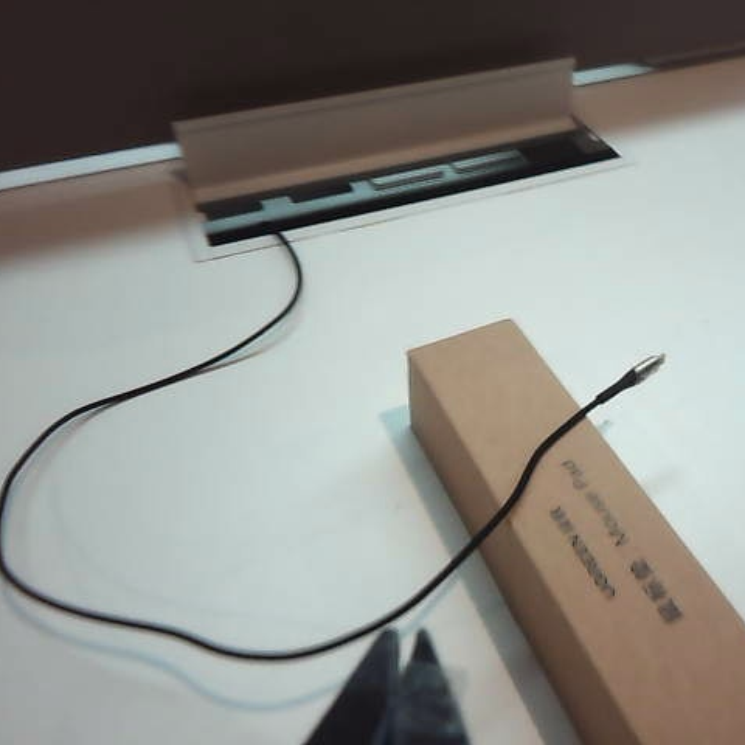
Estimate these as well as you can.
**Question:** left or right of the jaws: the cardboard box @ (649, 655)
Reply in plain English.
**Answer:** Right, as far as I can tell.

**Question:** How far does the camera sit from the cardboard box @ (649, 655)? Reply in plain English.
**Answer:** Around 27.2 centimetres.

